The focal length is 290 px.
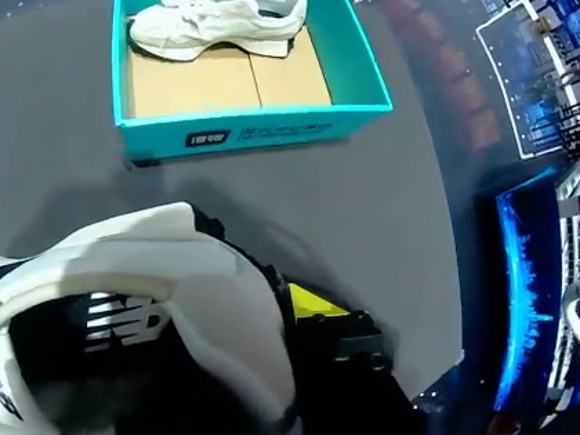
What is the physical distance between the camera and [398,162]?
1.888 ft

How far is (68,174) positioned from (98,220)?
0.278 ft

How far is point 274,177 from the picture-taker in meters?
0.463

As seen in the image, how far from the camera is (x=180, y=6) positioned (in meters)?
0.327

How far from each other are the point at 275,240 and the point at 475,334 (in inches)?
71.77

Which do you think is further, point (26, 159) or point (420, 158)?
point (420, 158)

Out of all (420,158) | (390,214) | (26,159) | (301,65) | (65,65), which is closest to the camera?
(26,159)

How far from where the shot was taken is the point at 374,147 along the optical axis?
552 mm

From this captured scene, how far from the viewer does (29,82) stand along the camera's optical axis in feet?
0.986

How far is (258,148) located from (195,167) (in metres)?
0.107

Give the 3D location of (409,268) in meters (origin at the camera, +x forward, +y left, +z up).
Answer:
(0.564, -0.245, -0.110)

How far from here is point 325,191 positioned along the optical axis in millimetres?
497

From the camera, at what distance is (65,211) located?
13.02 inches

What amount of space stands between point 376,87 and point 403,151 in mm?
223

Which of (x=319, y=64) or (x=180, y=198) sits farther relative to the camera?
(x=319, y=64)

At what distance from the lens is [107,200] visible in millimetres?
359

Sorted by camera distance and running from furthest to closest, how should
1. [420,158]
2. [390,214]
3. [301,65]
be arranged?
[420,158]
[390,214]
[301,65]

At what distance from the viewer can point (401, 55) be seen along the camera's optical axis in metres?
0.629

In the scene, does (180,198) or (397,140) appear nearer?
(180,198)

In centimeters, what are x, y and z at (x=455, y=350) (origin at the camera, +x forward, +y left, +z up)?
(62.3, -43.1, -35.8)

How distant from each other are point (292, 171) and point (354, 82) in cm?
18.4

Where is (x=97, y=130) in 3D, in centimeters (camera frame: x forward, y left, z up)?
(35.5, 28.8, 12.3)

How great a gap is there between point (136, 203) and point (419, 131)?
59.9cm
